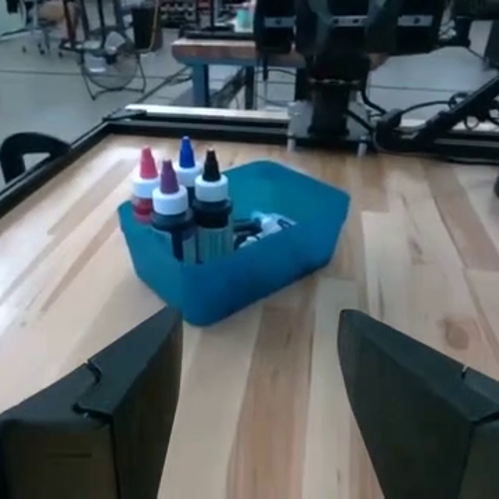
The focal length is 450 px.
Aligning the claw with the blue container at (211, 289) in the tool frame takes 2cm left and 9cm down.
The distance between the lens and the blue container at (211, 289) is 34cm.
